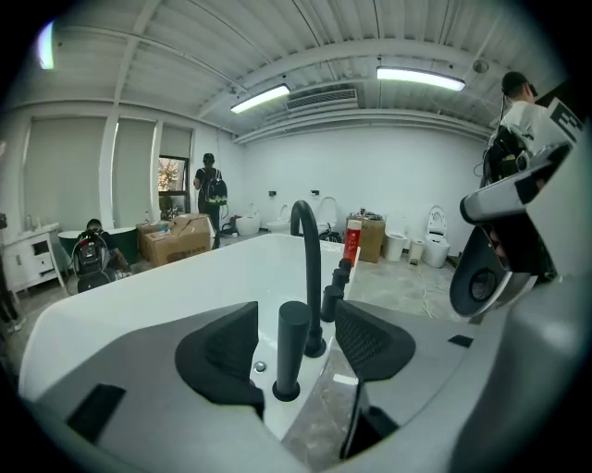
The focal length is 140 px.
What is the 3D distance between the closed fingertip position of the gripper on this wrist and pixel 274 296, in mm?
1172

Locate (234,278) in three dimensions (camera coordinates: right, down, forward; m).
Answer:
(-0.479, 0.350, 0.968)

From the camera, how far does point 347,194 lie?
340.1 cm

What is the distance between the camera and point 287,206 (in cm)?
371.2

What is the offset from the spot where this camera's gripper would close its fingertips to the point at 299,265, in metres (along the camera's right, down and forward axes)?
(-0.001, 0.244, 1.103)

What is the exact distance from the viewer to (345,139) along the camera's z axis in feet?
10.266

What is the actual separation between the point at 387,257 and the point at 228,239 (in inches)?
154.22

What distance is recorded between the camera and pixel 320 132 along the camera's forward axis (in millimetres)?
3355

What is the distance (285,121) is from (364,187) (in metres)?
2.669

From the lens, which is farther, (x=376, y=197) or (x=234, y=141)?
(x=234, y=141)

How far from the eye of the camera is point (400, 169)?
8.941 feet

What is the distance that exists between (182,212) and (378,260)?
4960 millimetres

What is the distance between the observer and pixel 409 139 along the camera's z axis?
245.9 cm

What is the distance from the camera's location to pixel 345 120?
2921 mm

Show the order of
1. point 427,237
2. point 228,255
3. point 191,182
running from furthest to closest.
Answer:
point 191,182
point 427,237
point 228,255

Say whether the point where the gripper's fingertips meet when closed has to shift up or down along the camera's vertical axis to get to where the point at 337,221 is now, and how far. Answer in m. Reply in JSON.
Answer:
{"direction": "up", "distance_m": 0.339}

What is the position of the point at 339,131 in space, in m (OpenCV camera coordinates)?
(1.085, -2.638, 3.136)

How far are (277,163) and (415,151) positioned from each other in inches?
150.33

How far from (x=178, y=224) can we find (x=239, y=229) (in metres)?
2.177

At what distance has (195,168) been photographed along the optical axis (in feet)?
10.410

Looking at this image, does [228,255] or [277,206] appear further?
[277,206]

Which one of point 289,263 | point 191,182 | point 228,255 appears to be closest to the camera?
point 228,255

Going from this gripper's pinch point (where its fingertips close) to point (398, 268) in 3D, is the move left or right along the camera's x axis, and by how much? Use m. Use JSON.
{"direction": "right", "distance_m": 1.831}

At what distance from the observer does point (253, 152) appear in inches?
172.71

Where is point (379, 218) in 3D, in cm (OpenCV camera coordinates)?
(157.4, -26.2, 249.1)

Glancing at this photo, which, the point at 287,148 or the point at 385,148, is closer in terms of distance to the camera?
the point at 385,148

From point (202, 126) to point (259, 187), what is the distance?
2.645 metres
